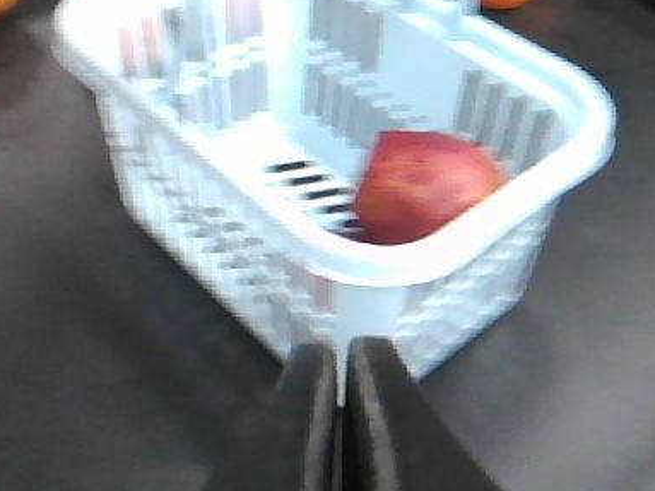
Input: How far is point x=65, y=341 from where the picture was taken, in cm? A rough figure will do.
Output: 49
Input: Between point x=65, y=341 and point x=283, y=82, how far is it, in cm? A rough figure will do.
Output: 23
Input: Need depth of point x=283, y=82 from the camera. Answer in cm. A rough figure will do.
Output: 60
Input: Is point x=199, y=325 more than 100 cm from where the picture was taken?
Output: No
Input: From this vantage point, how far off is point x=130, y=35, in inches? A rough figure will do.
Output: 20
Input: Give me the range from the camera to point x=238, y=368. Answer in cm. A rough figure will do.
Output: 48
